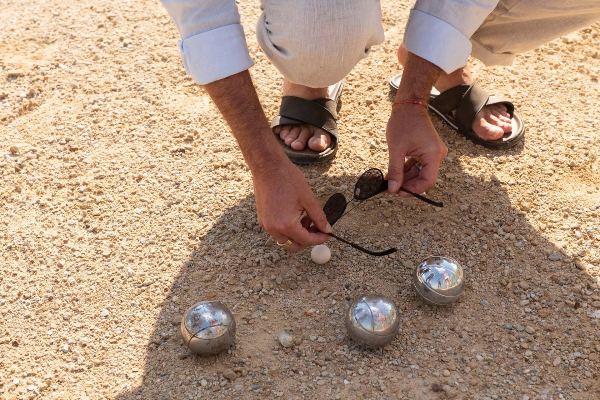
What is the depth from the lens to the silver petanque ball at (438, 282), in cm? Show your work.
Edges: (412, 280), (465, 280)
Physical span across the line of sight ~ 23.1 cm
Apparent span = 465 - 412 = 53 px
Focal length ~ 550 px
Depth = focal length * physical span / apparent span = 550 * 23.1 / 53 = 239.7 cm
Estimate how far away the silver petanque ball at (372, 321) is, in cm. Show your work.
Edges: (345, 321), (399, 321)
Physical span across the line of sight ~ 22.3 cm
Apparent span = 399 - 345 = 54 px
Depth = focal length * physical span / apparent span = 550 * 22.3 / 54 = 227.1 cm
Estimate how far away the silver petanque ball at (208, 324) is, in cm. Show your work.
Edges: (180, 328), (236, 328)
Physical span across the line of sight ~ 22.6 cm
Apparent span = 236 - 180 = 56 px
Depth = focal length * physical span / apparent span = 550 * 22.6 / 56 = 222.0 cm
